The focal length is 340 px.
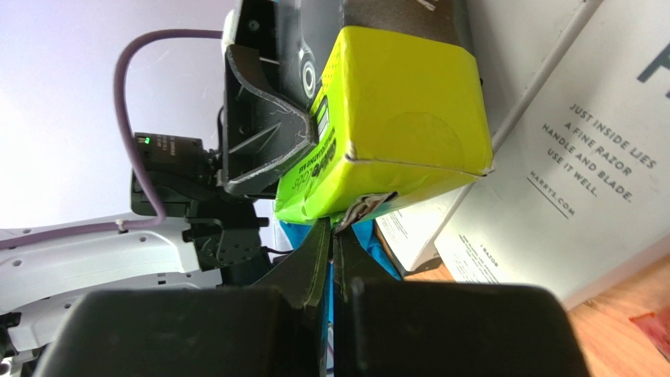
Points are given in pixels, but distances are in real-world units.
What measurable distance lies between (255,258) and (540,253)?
36.2 cm

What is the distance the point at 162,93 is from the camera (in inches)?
23.20

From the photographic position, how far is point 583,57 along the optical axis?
0.10 meters

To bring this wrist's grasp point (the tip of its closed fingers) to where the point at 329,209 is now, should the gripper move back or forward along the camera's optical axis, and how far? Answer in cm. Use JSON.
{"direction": "back", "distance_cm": 2.1}

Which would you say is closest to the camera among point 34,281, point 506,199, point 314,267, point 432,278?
point 314,267

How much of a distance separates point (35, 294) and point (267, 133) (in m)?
0.29

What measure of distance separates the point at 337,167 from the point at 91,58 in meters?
0.60

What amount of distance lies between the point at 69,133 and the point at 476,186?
664 mm

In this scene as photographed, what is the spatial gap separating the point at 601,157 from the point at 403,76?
0.06m

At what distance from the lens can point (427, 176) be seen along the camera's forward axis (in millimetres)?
108

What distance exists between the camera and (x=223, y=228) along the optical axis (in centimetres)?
31.2

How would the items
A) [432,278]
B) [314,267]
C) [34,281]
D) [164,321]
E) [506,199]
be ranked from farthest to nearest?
[34,281] → [432,278] → [506,199] → [314,267] → [164,321]

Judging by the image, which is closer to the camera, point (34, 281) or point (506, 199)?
point (506, 199)

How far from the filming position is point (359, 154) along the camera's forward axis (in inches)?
3.91

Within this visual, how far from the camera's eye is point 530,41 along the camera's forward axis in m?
0.11

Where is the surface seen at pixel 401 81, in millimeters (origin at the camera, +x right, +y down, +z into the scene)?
(22, -34, 107)

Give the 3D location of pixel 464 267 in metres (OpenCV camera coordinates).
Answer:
(0.065, 0.039, 0.163)

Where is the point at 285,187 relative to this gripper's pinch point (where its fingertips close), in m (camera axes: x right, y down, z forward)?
(-0.022, -0.017, 0.020)

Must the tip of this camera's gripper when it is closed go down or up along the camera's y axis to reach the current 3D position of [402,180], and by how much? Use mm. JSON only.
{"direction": "up", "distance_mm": 19}

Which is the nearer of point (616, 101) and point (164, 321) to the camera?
point (164, 321)

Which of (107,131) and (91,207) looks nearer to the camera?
(107,131)

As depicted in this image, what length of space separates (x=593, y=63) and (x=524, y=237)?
0.06m

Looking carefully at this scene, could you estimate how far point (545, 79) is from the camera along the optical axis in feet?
0.38

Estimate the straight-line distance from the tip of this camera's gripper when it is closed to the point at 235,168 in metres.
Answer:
0.08

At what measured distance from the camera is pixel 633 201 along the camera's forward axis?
0.309 ft

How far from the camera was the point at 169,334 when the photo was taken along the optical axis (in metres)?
0.03

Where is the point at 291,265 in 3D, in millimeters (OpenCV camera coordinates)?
(-11, 21, 93)
